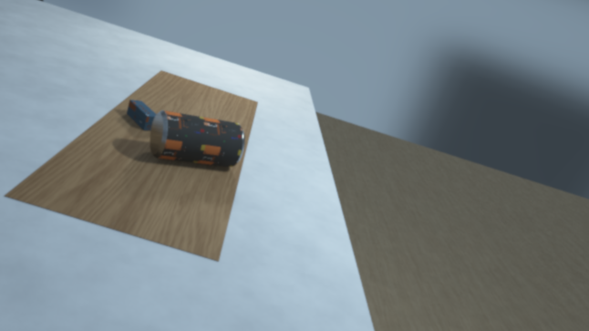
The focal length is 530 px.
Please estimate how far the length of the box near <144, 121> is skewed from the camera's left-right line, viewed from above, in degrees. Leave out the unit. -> 49
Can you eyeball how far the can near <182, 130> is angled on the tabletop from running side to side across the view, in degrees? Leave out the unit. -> 27
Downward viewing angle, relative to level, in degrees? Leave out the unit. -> 19
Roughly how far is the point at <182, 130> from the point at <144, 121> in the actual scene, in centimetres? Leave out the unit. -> 12.6
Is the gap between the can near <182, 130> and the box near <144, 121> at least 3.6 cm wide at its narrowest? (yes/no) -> Yes.
